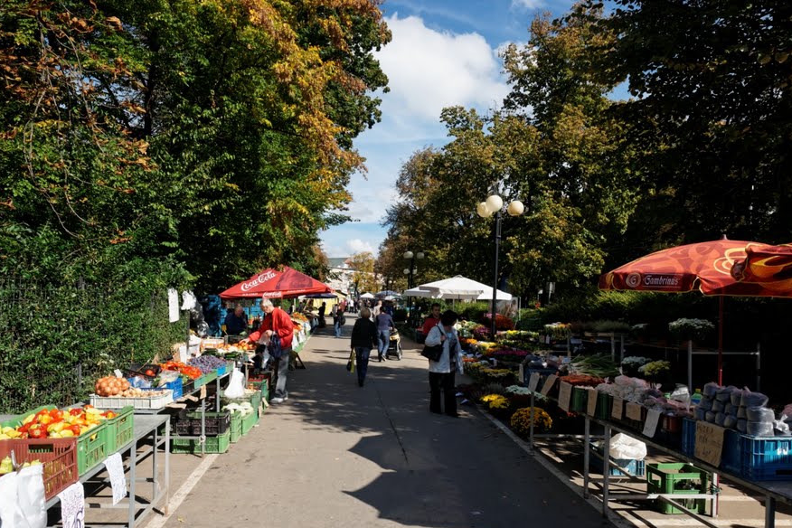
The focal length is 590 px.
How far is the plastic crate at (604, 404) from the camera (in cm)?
604.3
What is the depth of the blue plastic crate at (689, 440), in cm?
465.2
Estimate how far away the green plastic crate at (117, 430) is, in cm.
491.0
